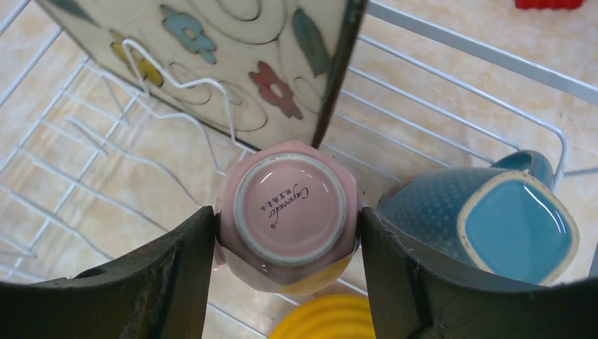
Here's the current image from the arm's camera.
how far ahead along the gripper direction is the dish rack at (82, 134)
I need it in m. 0.125 meters.
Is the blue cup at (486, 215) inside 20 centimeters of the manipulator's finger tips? Yes.
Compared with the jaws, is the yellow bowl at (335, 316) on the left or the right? Right.
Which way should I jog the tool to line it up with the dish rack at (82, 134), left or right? Left.
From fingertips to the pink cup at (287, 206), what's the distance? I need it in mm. 25 millimeters.
